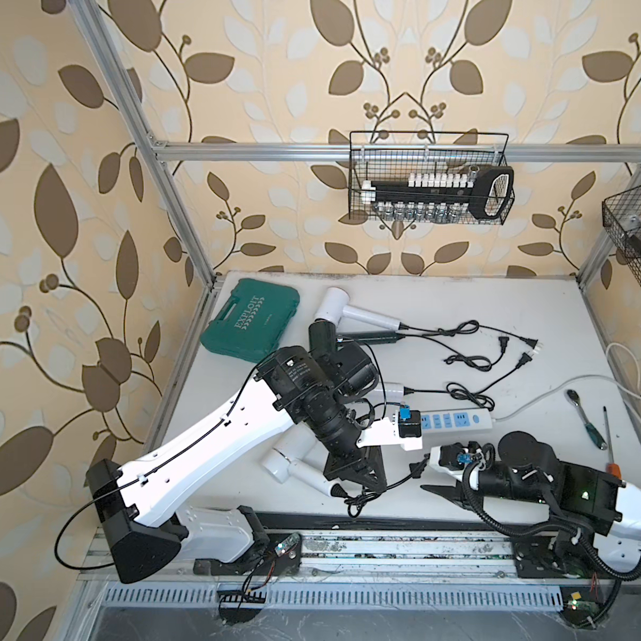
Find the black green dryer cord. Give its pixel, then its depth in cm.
(476, 362), 103.2 cm
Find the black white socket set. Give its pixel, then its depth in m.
(483, 191), 0.848 m
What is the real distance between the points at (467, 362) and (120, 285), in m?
0.834
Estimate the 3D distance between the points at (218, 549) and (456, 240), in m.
0.942
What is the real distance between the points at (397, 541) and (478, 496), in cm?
24.2
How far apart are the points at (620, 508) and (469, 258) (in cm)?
81.6
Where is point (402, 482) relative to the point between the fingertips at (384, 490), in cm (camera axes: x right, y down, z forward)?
2.8, -0.8, 0.7
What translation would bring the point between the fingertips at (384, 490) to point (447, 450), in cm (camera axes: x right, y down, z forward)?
9.4, -6.3, -0.9
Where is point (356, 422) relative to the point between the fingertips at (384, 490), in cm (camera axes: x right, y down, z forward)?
-4.1, -11.0, -3.0
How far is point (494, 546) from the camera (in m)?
0.767
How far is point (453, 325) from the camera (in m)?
1.113
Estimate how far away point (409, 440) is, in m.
0.542
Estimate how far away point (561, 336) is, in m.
1.082
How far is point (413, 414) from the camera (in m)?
0.544
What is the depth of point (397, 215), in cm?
89.6
